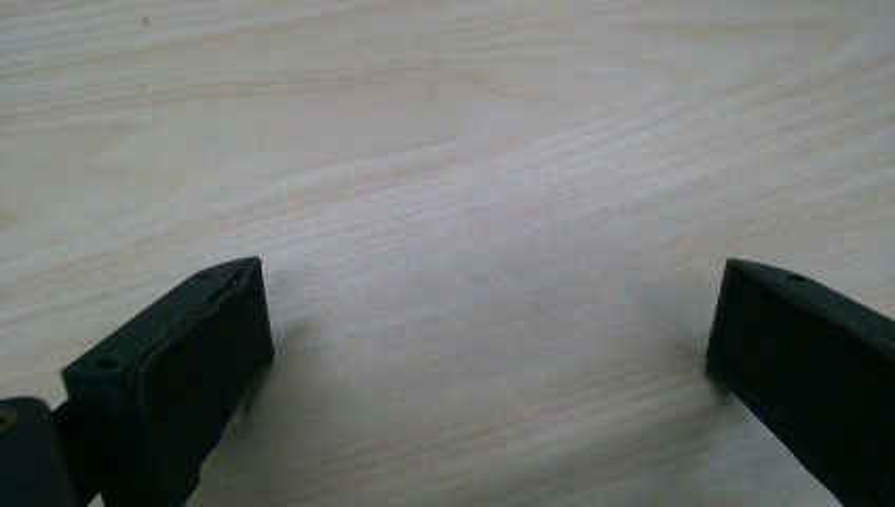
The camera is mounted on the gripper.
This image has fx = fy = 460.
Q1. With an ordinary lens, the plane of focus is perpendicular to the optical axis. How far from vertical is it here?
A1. 64°

